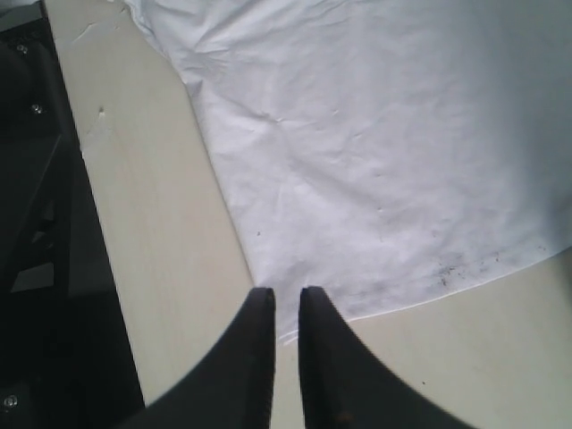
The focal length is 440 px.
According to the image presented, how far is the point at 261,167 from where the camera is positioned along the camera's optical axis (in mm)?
397

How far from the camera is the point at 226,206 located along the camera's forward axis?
0.393 metres

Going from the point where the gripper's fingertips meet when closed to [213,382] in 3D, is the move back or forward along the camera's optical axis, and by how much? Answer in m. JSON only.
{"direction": "back", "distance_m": 0.047}

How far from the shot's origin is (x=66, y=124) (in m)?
0.410

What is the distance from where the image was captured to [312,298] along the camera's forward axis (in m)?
0.108

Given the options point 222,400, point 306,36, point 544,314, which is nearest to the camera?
point 222,400

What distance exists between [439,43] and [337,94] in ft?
0.355

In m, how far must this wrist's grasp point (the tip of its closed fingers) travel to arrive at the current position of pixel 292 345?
0.251

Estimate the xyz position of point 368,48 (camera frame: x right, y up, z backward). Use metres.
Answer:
(0.081, 0.141, -0.421)

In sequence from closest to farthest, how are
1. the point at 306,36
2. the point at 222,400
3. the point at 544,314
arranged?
1. the point at 222,400
2. the point at 544,314
3. the point at 306,36

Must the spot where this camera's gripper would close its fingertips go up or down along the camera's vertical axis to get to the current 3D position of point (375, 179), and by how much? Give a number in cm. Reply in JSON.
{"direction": "up", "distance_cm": 4.9}

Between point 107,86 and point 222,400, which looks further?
point 107,86

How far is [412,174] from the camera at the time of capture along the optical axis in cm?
38.6

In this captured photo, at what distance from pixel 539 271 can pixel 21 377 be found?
0.421 metres

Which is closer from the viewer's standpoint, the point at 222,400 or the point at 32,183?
the point at 222,400

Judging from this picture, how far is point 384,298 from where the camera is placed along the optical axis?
0.360m

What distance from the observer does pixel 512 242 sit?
1.197ft

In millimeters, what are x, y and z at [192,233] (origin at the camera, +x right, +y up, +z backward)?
(-80, -33, -389)

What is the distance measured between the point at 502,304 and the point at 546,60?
22.5cm

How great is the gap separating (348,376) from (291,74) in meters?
0.373

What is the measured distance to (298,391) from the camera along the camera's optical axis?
0.346m

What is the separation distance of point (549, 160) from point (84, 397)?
45.0 centimetres

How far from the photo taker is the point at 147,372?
0.361 metres

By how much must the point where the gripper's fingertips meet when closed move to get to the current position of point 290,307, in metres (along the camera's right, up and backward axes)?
(0.004, -0.057, -0.244)

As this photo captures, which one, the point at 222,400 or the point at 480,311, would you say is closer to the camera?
the point at 222,400

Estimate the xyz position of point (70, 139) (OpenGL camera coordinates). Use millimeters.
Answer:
(-196, 52, -408)

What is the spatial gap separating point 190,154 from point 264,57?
0.118 meters
